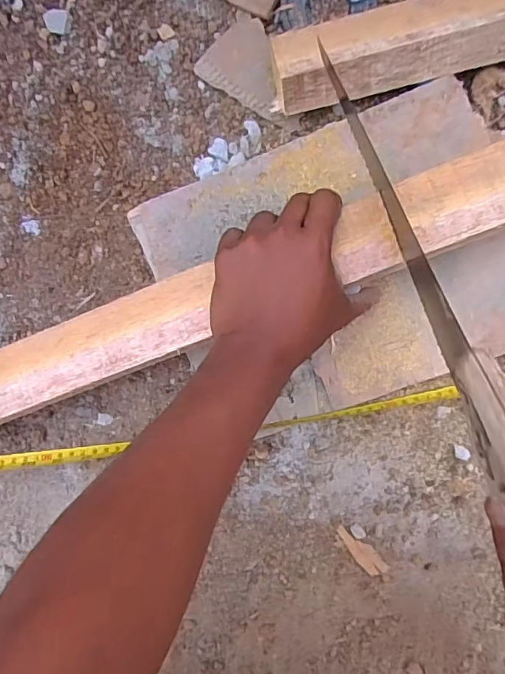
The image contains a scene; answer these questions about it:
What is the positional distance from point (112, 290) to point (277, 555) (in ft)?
0.995

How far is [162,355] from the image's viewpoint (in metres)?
0.393

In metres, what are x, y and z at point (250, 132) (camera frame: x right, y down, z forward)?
(-0.002, -0.192, 0.483)

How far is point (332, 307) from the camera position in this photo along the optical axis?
363 millimetres

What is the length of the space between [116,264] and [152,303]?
12.2cm

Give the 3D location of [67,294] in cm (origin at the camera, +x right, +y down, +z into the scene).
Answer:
(-18.6, -4.2, 49.9)

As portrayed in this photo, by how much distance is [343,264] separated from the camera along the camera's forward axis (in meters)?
0.372

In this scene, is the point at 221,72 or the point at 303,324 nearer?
the point at 303,324

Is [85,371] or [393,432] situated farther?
[393,432]

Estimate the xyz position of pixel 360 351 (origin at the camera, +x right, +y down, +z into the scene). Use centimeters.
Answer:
(9.7, 1.3, 45.3)

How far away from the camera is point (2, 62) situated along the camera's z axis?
506 millimetres

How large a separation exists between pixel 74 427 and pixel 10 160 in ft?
0.906

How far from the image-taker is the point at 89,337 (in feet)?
1.311

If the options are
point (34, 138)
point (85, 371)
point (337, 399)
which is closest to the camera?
point (85, 371)

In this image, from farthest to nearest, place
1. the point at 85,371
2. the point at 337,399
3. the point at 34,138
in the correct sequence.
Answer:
the point at 34,138 → the point at 337,399 → the point at 85,371

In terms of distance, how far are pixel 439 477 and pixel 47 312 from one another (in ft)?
1.343

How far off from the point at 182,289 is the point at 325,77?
0.700ft

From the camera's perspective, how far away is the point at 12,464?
422 millimetres

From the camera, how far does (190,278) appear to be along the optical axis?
38.9cm

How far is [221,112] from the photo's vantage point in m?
0.484

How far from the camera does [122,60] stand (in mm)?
492

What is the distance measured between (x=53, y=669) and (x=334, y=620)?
36.6cm

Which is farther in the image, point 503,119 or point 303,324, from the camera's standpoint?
point 503,119
